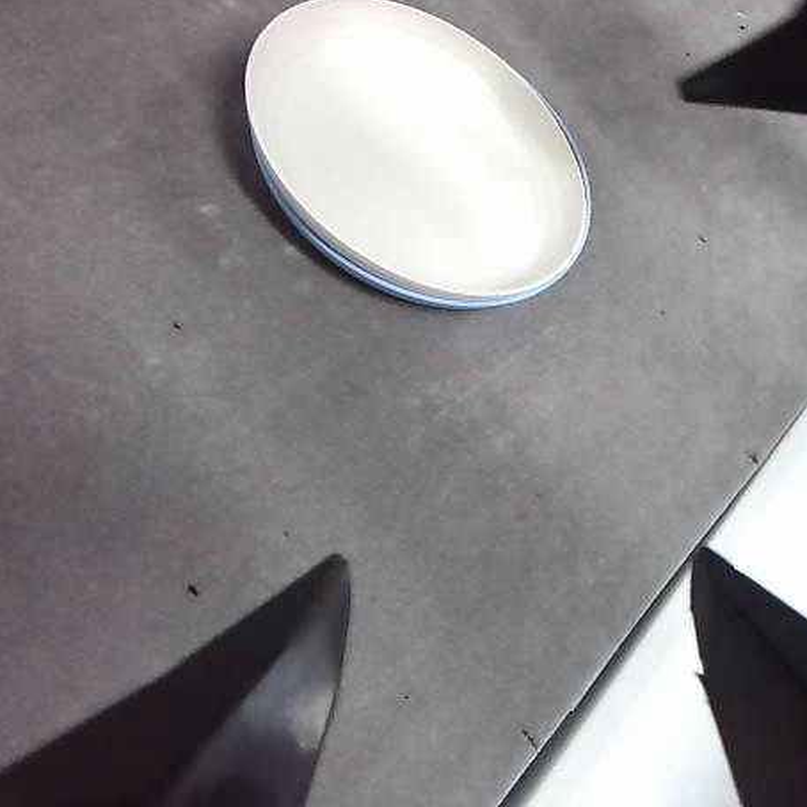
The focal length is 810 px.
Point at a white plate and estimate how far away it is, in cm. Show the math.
Pixel: (413, 150)
Edge pixels: (260, 37), (564, 271)
Size in the image = sqrt((564 - 260)**2 + (271 - 37)**2) = 384 px
True size ~ 20.9 cm
Depth = focal length * true size / size in the image = 810 * 20.9 / 384 = 44.1 cm
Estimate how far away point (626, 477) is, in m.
0.448
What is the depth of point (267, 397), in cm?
37.9
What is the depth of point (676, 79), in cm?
63.5
